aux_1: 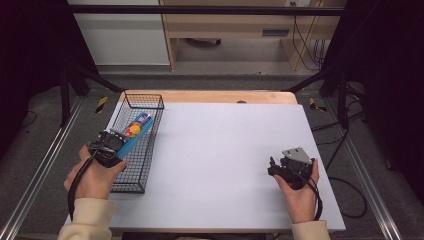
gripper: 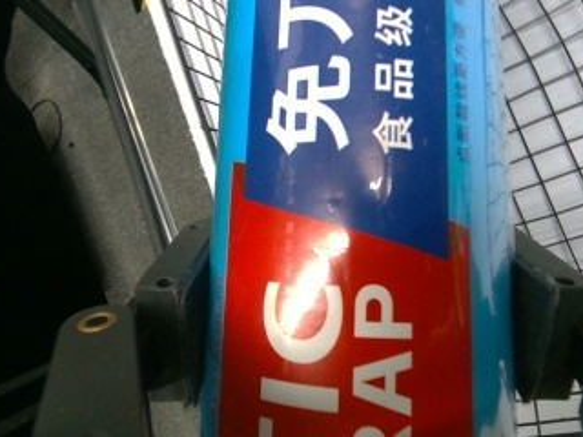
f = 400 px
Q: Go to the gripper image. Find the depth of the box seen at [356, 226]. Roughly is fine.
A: 6 centimeters
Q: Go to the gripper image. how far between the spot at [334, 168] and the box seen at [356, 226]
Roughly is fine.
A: 1 centimeter
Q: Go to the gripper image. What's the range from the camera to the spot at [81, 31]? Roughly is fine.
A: 117 centimeters
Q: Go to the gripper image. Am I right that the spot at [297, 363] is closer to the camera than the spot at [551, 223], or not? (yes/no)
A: yes
